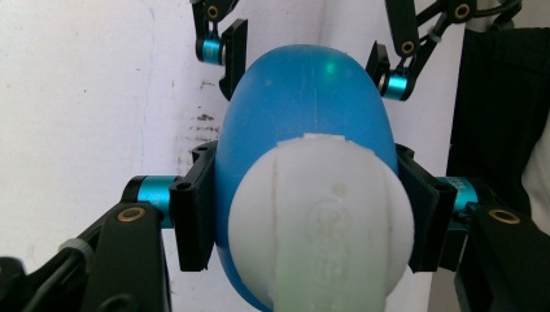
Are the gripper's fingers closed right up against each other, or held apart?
The gripper is open, with its fingers held apart on either side of a blue object.
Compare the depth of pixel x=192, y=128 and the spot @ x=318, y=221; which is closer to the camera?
Pretty sure it's the spot @ x=318, y=221.
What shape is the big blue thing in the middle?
It is a rounded oval, a bit like an egg.
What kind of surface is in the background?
A white surface with some dark marks.
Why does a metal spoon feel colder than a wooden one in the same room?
Metal conducts heat away from your hand faster than wood does, so it feels colder even at the same temperature.
